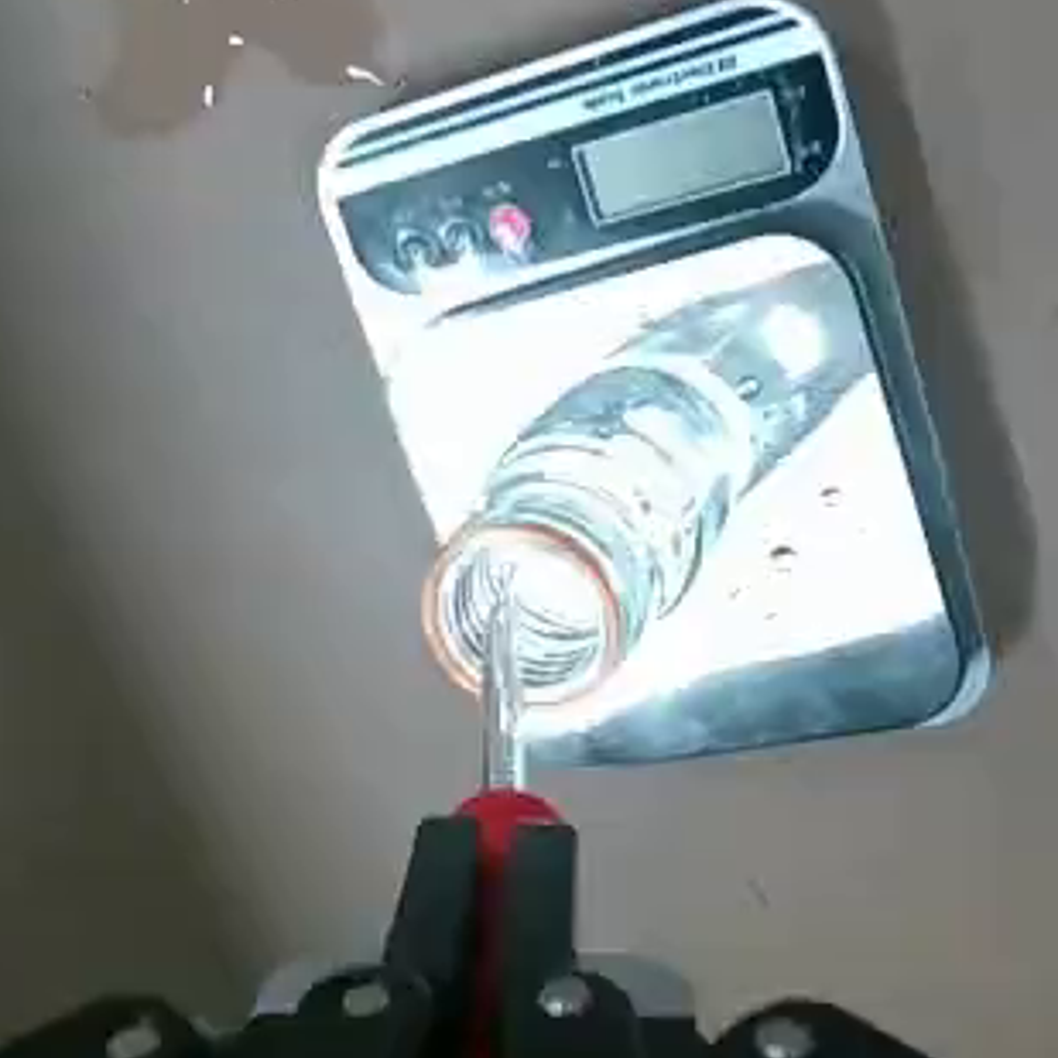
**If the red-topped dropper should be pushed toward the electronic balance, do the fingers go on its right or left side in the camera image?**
left

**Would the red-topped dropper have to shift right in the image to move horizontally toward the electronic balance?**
yes

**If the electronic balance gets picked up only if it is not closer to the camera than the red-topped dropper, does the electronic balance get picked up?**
yes

